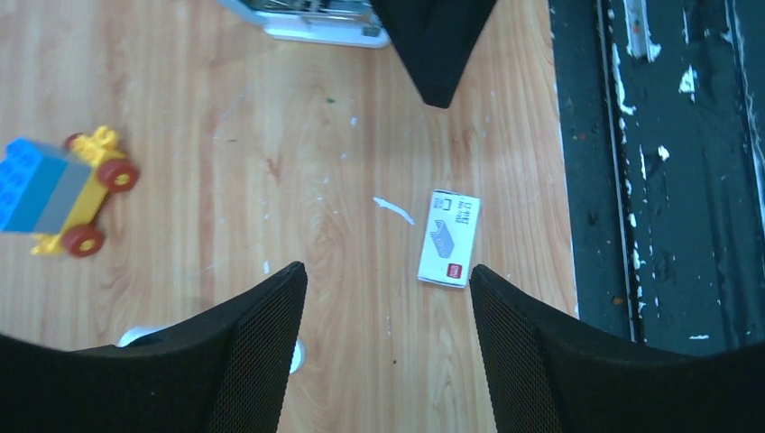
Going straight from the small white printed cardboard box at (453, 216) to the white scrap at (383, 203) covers 54 mm.
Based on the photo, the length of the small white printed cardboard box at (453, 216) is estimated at 57 mm.
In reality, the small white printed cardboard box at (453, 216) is 30 mm wide.
